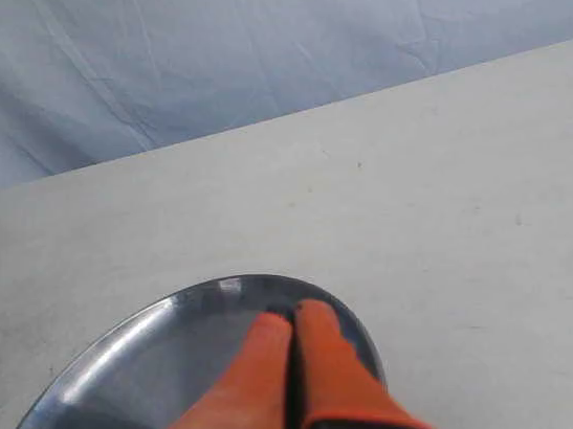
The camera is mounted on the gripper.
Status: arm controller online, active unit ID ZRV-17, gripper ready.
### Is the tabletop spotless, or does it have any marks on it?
It has a few small dark specks

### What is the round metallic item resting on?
A pale tabletop

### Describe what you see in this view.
A shiny, dark grey round dish sits on a pale tabletop, with the blurry orange fingers of a gripper in front of it. Behind the table hangs a wrinkled, pale bluish-white cloth. The rest of the tabletop is mostly bare.

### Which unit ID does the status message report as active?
ZRV-17

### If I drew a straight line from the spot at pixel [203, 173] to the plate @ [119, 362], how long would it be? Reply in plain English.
~12.0 inches

